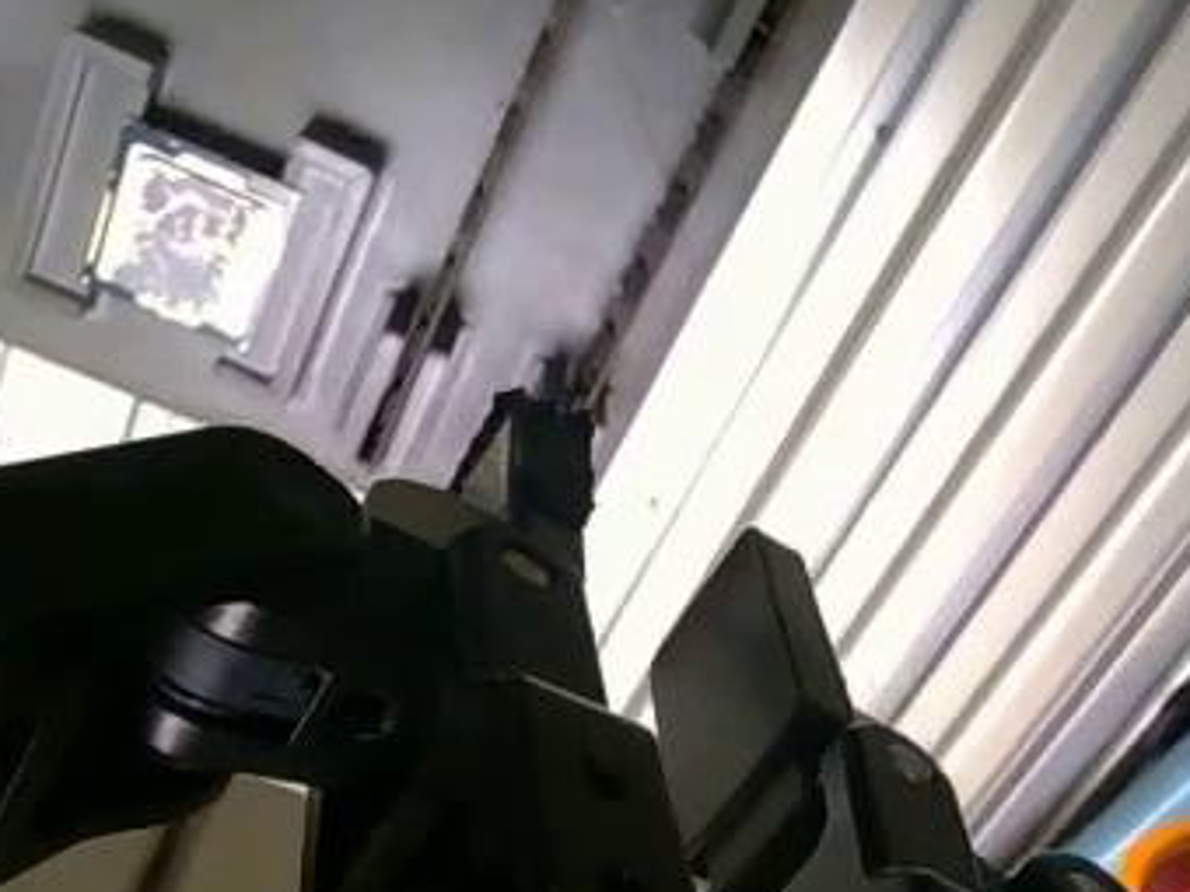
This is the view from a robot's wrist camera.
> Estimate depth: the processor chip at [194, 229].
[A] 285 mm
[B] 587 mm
[A] 285 mm
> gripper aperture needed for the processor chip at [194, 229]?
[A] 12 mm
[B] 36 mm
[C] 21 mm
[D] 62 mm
[B] 36 mm
